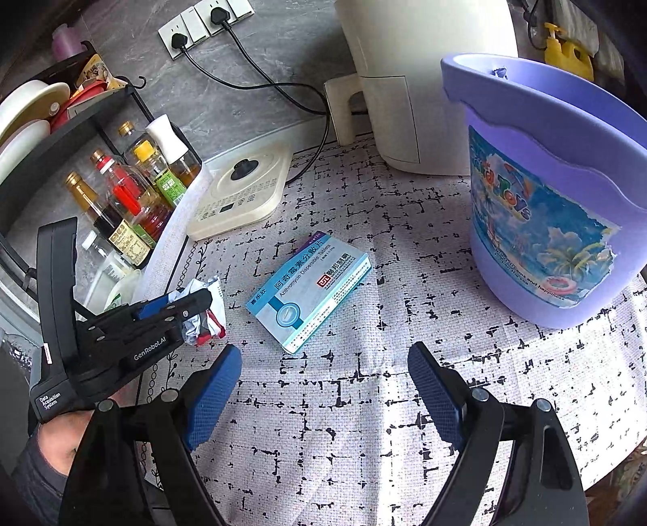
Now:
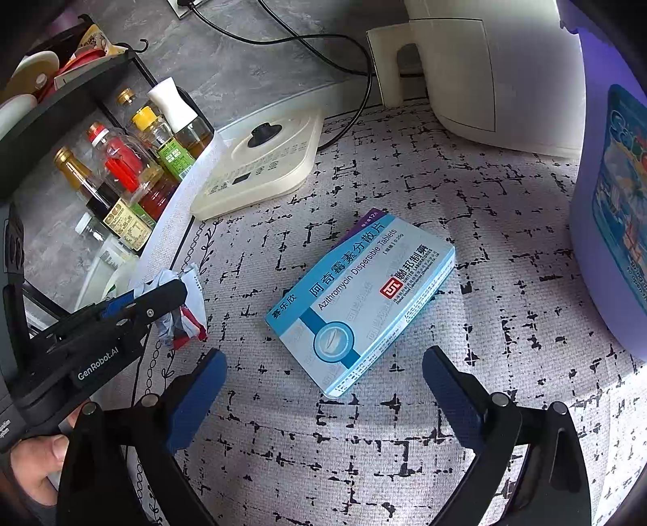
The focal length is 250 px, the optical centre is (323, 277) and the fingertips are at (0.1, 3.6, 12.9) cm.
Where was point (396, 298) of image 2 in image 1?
[326, 286]
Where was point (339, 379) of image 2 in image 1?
[291, 337]
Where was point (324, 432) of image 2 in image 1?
[285, 379]
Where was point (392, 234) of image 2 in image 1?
[327, 247]
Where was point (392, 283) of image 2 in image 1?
[324, 278]
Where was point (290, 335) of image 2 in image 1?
[262, 313]
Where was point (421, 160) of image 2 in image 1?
[361, 190]
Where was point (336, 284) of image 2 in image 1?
[290, 281]
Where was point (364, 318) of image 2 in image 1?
[306, 299]
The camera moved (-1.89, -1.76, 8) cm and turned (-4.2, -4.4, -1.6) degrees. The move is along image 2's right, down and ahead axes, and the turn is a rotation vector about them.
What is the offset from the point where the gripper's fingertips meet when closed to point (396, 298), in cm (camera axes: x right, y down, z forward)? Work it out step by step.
Same point in image 1: (326, 286)
Lens distortion: small
Corrected for the turn = (326, 286) rotated by (4.2, 4.4, 1.6) degrees = (345, 268)
Disparity in x = 345 - 396 = -51 px
Pixels from centre = 345 - 323 = 22 px
Depth = (focal length × move right - pixels from centre × move ahead) / disparity = (250 × (-1.89) - 22 × 8) / (-51) = (-472.5 - 176) / (-51) = -648.5 / (-51) = 12.7 cm
Right of the camera ≈ 3.9 cm
Down from the camera ≈ 1.1 cm
From the fingertips = (right, down, depth) - fingertips = (3.9, 1.1, 12.7) - (0.1, 3.6, 12.9) = (3.8, -2.5, -0.2) cm
Between the fingers? no
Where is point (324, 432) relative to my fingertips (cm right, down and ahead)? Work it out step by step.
Same point in image 1: (285, 379)
Lens distortion: too large to triangulate
Estimated depth ≈ 12.0 cm
Right of the camera ≈ 0.1 cm
Down from the camera ≈ 8.7 cm
From the fingertips = (right, down, depth) - fingertips = (0.1, 8.7, 12.0) - (0.1, 3.6, 12.9) = (0.0, 5.1, -0.9) cm
Between the fingers? no
